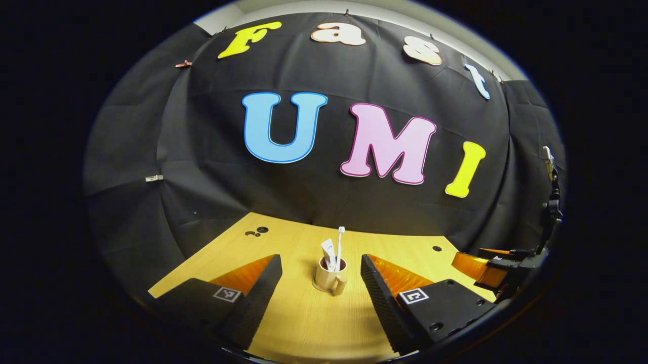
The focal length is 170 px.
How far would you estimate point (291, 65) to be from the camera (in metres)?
0.453

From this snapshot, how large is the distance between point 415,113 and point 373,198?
42.6 centimetres

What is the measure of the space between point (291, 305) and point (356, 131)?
2.161 ft

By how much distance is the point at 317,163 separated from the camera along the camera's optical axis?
1.997 feet

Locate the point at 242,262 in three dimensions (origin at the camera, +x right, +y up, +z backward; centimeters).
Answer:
(-26.7, -28.4, -42.0)

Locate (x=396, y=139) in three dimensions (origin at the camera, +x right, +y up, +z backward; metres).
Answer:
(0.270, 0.202, -0.543)

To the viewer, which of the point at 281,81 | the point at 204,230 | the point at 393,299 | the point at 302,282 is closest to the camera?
the point at 393,299

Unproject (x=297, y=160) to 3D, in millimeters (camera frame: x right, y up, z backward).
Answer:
(-104, 111, -605)

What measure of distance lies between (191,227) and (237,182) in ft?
1.143

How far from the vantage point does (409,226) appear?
26.38 inches

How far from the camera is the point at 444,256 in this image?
1.670 ft

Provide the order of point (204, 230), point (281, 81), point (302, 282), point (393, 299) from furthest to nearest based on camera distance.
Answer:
point (204, 230)
point (281, 81)
point (302, 282)
point (393, 299)

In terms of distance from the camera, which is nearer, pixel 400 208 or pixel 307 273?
pixel 307 273

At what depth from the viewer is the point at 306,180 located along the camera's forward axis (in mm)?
641

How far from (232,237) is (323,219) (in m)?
0.401

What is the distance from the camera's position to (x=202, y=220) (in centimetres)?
61.4

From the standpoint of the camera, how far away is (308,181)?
643 mm

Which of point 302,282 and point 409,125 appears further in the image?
point 409,125

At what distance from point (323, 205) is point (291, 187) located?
6.17 inches

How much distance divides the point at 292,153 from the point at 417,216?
0.625 metres

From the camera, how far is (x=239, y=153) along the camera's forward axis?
60.8 cm

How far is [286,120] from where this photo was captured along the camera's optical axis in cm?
54.7

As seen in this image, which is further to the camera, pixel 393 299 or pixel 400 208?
pixel 400 208
